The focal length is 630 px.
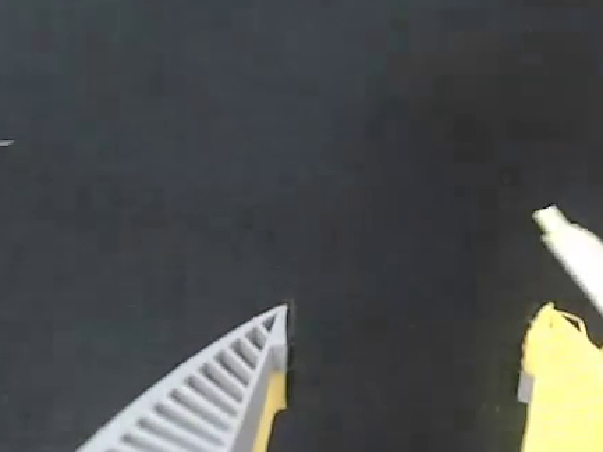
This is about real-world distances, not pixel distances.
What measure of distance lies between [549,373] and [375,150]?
0.515ft

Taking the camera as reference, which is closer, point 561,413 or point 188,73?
point 561,413

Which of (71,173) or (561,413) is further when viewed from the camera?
(71,173)

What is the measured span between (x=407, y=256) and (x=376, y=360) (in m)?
0.043

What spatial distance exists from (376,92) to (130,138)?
0.099 m

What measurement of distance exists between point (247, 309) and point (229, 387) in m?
0.132

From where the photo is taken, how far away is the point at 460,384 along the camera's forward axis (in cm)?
25.4

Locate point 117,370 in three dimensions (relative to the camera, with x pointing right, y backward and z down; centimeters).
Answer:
(-6.7, -23.7, 5.3)

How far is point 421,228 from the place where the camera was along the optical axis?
255mm

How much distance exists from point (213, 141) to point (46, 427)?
12.0cm

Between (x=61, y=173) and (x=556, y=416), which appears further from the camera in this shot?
(x=61, y=173)

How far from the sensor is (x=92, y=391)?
23.6cm

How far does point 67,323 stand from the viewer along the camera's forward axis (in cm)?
23.5

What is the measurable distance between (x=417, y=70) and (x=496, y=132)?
42 millimetres

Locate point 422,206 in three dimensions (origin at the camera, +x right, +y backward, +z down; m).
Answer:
(0.049, -0.255, -0.008)

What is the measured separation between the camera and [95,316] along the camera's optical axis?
0.237 meters

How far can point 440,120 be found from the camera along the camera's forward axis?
0.846 ft

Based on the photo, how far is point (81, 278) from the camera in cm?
23.7

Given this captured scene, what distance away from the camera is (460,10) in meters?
0.261

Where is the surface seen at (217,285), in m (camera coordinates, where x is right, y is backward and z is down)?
(-0.032, -0.243, 0.023)

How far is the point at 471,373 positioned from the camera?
0.255m
